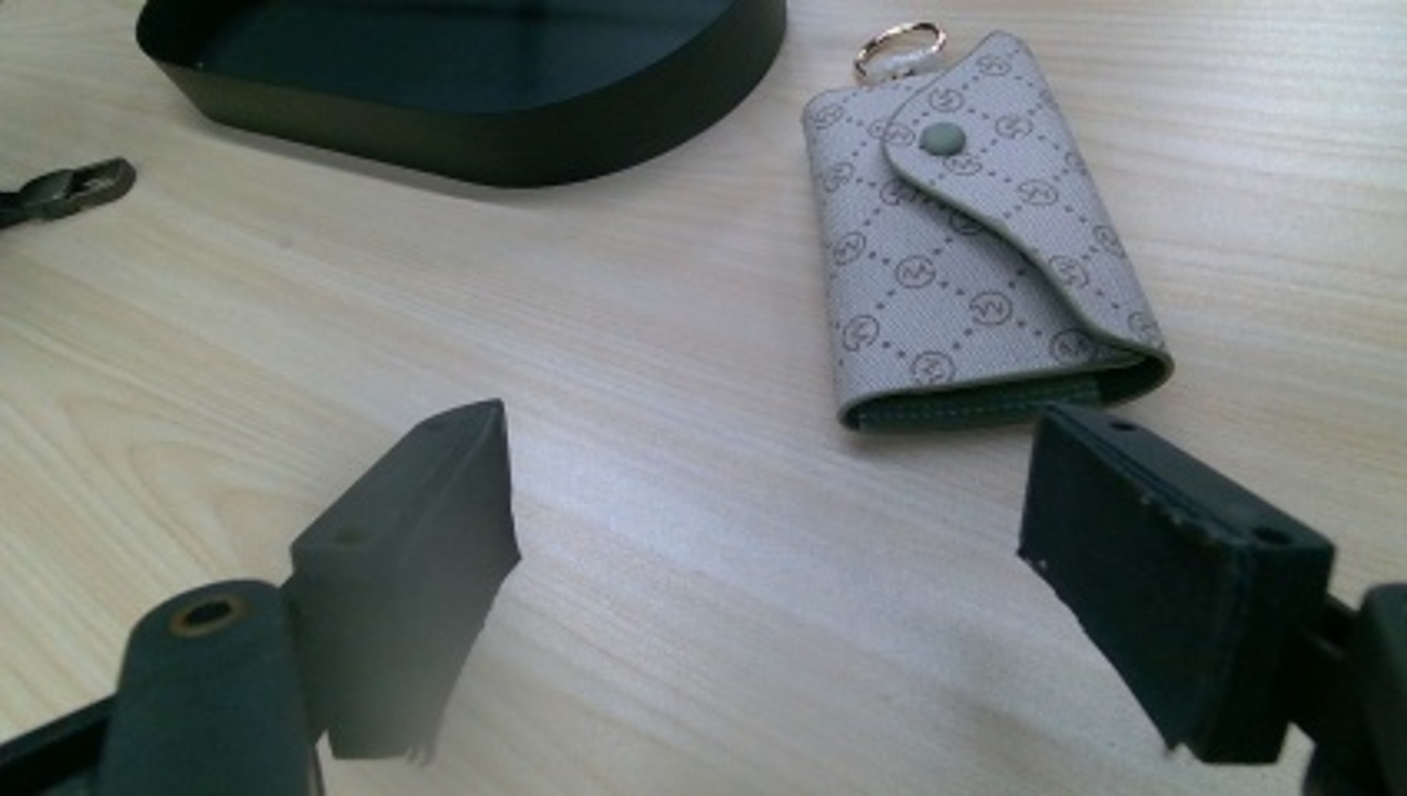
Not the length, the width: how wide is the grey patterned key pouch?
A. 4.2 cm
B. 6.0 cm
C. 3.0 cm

B. 6.0 cm

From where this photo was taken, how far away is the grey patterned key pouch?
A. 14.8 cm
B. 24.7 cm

A. 14.8 cm

